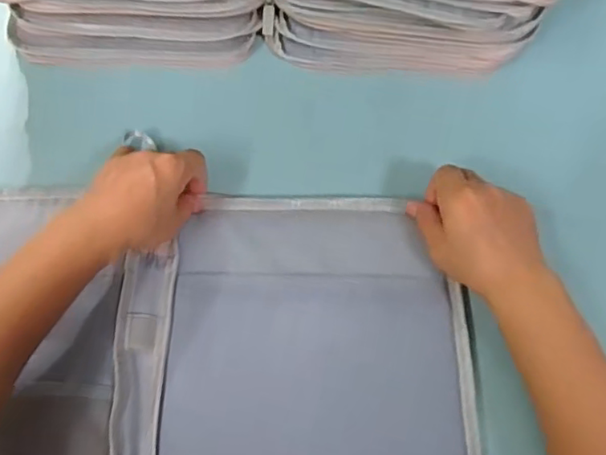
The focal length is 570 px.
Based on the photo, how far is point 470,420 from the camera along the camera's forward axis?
15.75 inches

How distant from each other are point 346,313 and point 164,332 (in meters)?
0.134

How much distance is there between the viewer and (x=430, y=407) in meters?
0.397

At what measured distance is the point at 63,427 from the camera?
0.363 m

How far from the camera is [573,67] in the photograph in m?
0.568

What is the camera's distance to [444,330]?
42.7 centimetres

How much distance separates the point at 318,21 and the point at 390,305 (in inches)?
9.88

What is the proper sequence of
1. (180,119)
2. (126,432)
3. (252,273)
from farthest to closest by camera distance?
(180,119), (252,273), (126,432)

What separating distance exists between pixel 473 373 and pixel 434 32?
0.919 feet

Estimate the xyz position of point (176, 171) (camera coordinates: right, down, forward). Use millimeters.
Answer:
(-91, -39, 397)

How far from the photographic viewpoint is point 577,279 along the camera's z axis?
0.478m

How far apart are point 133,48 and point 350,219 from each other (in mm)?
260

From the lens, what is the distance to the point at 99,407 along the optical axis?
37.0 centimetres

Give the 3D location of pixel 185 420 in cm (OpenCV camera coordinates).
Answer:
(-8.2, 13.4, 37.9)

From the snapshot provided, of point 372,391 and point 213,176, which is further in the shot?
point 213,176

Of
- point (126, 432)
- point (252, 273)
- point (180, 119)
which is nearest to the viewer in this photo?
point (126, 432)

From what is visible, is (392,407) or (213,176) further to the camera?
(213,176)

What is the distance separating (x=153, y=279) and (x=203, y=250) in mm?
44

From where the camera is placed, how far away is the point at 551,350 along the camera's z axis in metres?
0.362

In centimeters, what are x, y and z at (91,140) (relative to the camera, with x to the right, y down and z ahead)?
(-18.4, -7.5, 48.2)

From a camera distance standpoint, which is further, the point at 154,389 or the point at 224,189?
the point at 224,189

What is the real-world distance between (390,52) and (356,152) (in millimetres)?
94

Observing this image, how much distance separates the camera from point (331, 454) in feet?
1.244
